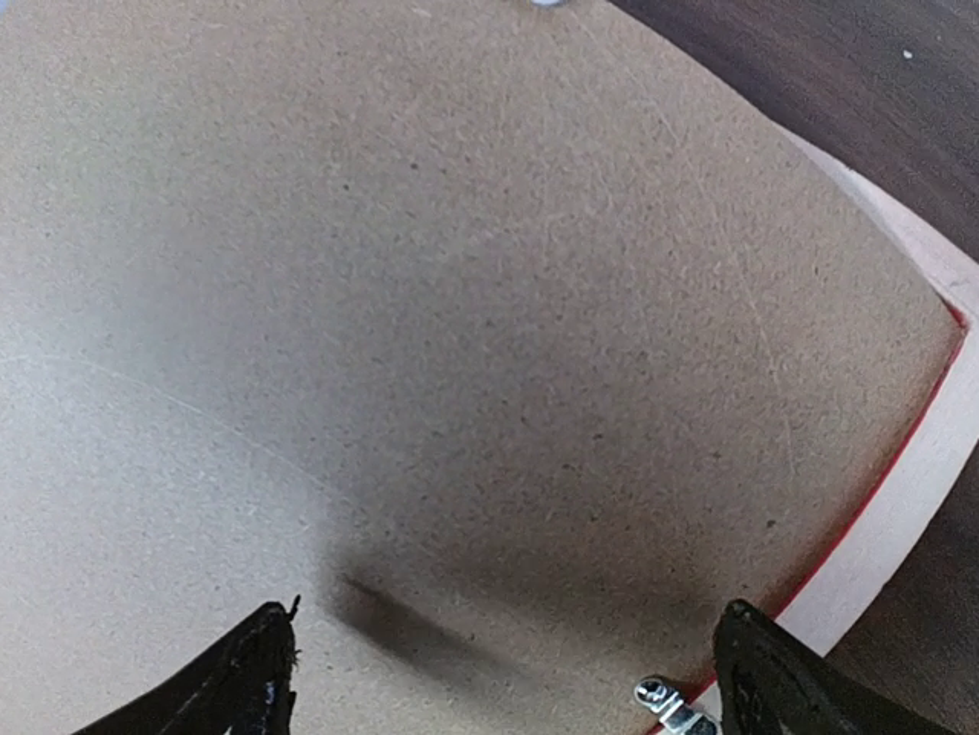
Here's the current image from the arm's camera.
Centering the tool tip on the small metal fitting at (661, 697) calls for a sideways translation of 3.8 centimetres to the right.
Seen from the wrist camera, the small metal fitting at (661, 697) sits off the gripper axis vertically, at 2.7 centimetres down.
